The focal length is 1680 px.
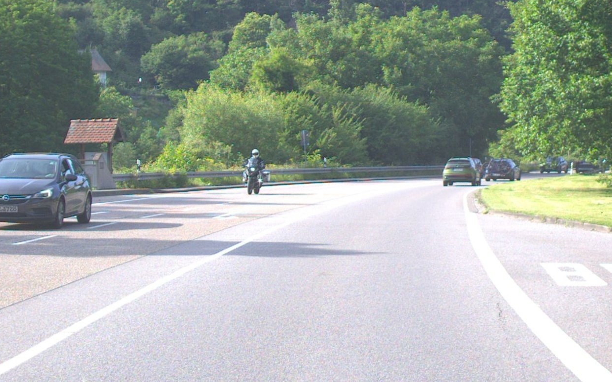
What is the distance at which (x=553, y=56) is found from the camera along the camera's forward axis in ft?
205

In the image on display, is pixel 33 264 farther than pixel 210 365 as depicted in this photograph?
Yes

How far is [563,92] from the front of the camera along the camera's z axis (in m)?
61.6

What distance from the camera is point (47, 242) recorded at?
93.2ft

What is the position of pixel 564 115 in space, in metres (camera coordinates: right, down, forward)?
(9.43, -2.75, 61.29)

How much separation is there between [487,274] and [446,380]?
1029 centimetres

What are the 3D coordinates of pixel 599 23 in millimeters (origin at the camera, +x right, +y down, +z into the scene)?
(10855, -6173, 62072)

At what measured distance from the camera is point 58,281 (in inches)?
782

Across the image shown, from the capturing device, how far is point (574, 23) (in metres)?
64.0

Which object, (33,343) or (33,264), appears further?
(33,264)

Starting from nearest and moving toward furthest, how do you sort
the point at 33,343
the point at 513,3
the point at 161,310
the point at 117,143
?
the point at 33,343, the point at 161,310, the point at 117,143, the point at 513,3

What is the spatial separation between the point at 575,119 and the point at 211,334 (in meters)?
47.6

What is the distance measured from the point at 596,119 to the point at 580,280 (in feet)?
132

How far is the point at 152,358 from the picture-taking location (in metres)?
12.6

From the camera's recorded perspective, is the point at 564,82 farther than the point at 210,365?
Yes

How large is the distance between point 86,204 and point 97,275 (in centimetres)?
1354

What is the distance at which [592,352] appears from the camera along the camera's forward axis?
43.2ft

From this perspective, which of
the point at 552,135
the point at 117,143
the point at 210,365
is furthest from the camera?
the point at 117,143

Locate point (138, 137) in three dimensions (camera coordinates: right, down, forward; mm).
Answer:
(-7119, -2244, 71563)

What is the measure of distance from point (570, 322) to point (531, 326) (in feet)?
2.11

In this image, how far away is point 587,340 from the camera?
1401 centimetres

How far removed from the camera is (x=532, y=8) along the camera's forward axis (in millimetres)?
72968

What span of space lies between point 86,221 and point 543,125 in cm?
3260
